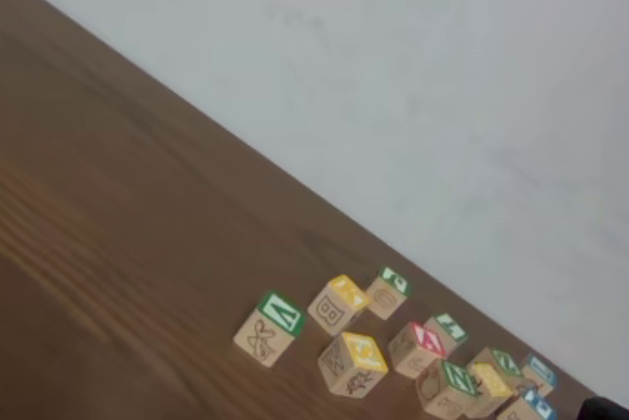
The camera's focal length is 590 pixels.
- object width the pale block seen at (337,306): 4cm.
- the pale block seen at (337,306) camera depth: 43cm.
